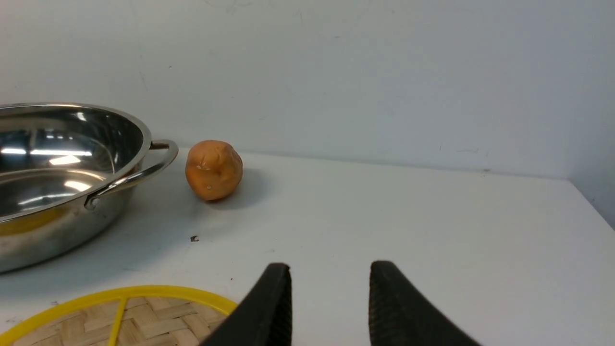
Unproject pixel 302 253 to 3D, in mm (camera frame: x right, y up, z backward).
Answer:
(-14, -72, -434)

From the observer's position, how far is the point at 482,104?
0.58 metres

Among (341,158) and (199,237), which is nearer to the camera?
(199,237)

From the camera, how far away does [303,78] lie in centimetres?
58.1

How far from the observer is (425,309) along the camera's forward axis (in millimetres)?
89

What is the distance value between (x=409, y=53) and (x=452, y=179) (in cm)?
17.9

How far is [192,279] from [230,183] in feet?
0.44

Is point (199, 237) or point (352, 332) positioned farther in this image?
point (199, 237)

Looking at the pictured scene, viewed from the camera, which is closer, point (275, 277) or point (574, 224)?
point (275, 277)

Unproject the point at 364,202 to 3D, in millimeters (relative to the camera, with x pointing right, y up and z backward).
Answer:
(59, -26, -530)

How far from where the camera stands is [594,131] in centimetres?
58.2

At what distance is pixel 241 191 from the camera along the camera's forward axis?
1.763 feet

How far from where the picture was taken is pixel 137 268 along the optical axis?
40.1 cm

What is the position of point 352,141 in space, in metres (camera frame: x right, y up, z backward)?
(0.051, 0.057, -0.621)

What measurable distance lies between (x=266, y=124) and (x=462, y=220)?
0.965 feet

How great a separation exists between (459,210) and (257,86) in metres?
0.31

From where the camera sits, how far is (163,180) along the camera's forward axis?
55.0cm

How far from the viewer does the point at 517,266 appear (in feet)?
1.42

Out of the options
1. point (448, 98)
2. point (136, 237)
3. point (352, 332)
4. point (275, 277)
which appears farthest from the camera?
point (448, 98)

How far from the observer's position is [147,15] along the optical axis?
558 mm

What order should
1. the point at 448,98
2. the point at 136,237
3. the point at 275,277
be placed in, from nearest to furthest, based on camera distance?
1. the point at 275,277
2. the point at 136,237
3. the point at 448,98

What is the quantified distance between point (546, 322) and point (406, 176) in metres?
0.27

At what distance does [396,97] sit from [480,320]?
31.6 centimetres
